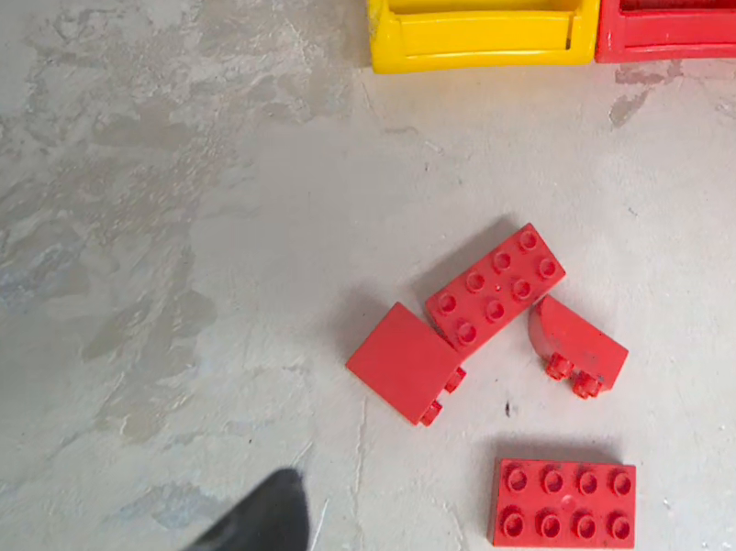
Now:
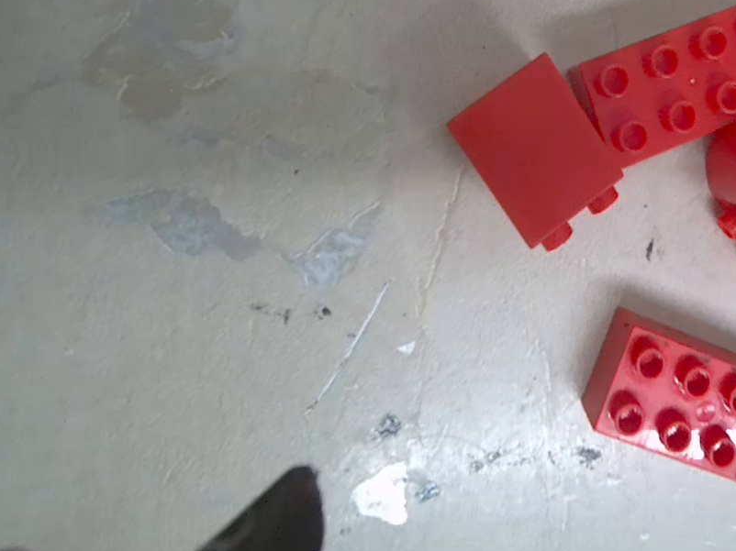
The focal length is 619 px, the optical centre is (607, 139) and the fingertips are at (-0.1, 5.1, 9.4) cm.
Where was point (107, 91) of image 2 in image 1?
[112, 431]
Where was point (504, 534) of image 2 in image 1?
out of view
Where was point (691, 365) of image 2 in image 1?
[548, 471]
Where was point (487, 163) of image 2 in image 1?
[375, 380]
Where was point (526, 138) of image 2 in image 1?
[395, 356]
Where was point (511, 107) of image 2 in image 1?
[383, 341]
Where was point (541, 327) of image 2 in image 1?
[445, 493]
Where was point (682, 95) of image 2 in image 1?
[493, 298]
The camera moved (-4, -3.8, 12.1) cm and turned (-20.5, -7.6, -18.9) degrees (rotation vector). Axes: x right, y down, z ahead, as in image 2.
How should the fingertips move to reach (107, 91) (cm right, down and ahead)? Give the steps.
Match in image 1: (112, 431)
Lens distortion: small
Without the rotation = (112, 431) rotated by (20.5, 7.6, 18.9) degrees = (230, 45)
Disparity in x = 230 - 107 = 123 px
Pixels from centre = 230 - 607 = -377 px
Depth = (focal length * move right - pixels from centre * move ahead) / disparity = (619 * (-4) - (-377) * 12.1) / 123 = (-2476 - (-4561.7)) / 123 = 2085.7 / 123 = 17.0 cm
Right of the camera = (x - centre x) * depth / focal length = (107 - 607) * 17.0 / 619 = -13.7 cm
Down from the camera = (y - centre y) * depth / focal length = (91 - 139) * 17.0 / 619 = -1.3 cm
From the fingertips = (right, down, depth) - fingertips = (-13.7, -1.3, 17.0) - (-0.1, 5.1, 9.4) = (-13.6, -6.4, 7.6) cm
Between the fingers? no
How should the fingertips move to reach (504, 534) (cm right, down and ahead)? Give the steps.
Match in image 1: out of view, so can't triangulate
Depth by eye ≈ 19.5 cm
Right of the camera ≈ -3.2 cm
Down from the camera ≈ 11.7 cm
From the fingertips = (right, down, depth) - fingertips = (-3.2, 11.7, 19.5) - (-0.1, 5.1, 9.4) = (-3.1, 6.6, 10.1) cm
Between the fingers? no
